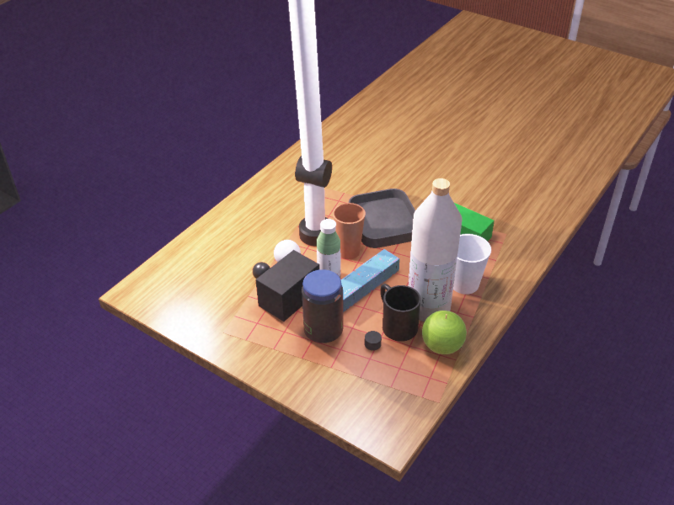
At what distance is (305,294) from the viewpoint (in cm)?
146.6

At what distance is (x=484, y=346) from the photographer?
1.52 meters

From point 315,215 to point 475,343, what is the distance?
43.6cm

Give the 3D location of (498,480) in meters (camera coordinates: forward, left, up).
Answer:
(2.249, -0.457, -0.646)

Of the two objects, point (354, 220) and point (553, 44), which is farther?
point (553, 44)

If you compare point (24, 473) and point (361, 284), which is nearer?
point (361, 284)

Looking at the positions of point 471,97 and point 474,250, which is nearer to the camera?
point 474,250

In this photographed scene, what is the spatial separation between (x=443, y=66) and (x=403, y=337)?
1078 mm

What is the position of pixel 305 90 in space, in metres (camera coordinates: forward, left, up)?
(1.471, 0.059, 0.301)

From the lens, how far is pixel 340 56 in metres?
4.06

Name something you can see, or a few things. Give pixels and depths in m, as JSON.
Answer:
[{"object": "jar", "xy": [323, 305], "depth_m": 1.453}, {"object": "box", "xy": [284, 284], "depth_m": 1.541}]

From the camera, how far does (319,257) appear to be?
1.60 m

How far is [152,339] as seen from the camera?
2648mm

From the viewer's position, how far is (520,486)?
7.330 feet

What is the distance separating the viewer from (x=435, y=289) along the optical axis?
1.51m

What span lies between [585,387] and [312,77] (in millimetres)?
1519

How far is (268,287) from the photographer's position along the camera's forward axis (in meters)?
1.54

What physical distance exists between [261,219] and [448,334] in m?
0.56
